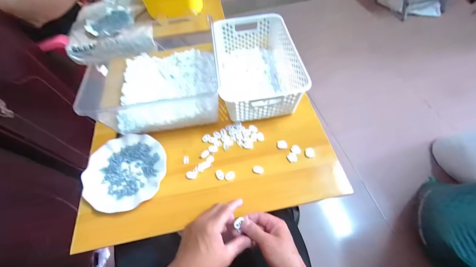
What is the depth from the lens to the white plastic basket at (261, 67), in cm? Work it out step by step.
Edges: (261, 14), (261, 119)
True size across the view: about 29.7 cm
Apparent size = 119 - 14 = 105 px
Focal length: about 200 px
Depth = focal length * true size / apparent size = 200 * 29.7 / 105 = 56.6 cm
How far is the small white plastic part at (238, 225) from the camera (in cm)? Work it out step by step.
Edges: (242, 216), (238, 233)
True size across the view: about 3.1 cm
Apparent size = sqrt((242 - 238)^2 + (233 - 216)^2) = 17 px
Depth = focal length * true size / apparent size = 200 * 3.1 / 17 = 36.5 cm
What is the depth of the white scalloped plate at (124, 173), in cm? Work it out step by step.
Edges: (81, 173), (166, 173)
True size across the view: about 19.8 cm
Apparent size = 166 - 81 = 85 px
Depth = focal length * true size / apparent size = 200 * 19.8 / 85 = 46.6 cm
